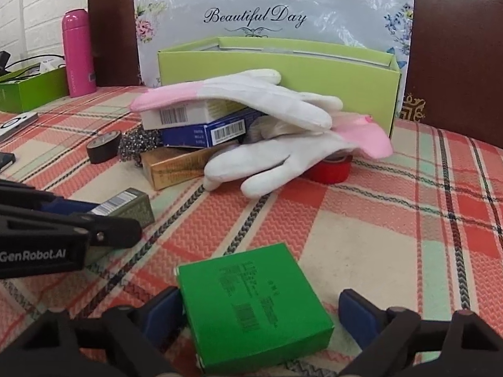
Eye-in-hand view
[request] Compute the depth of the flat green box seen at (254, 305) in camera coordinates. Don't use digits.
[reply] twelve centimetres
[request] is the flat green box seen at (254, 305) over 3 centimetres wide
[reply] yep
